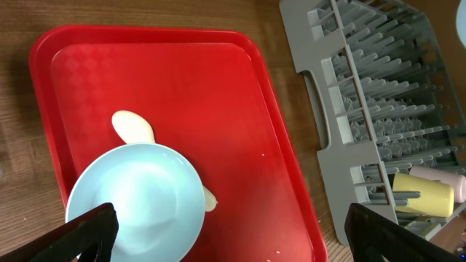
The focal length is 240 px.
The arm's lateral step to align the jaws with the light blue plate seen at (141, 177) is 0.097 m left.
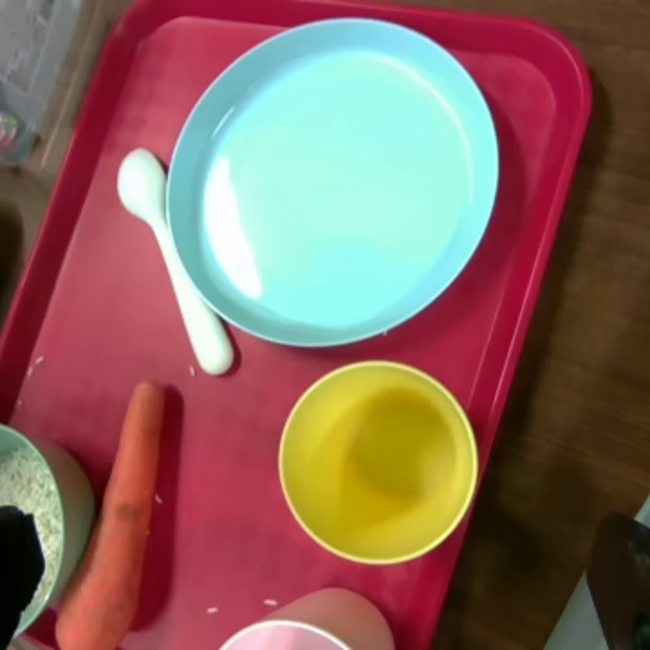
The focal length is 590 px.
The arm's lateral step to align the jaws with the yellow cup is 0.033 m right.
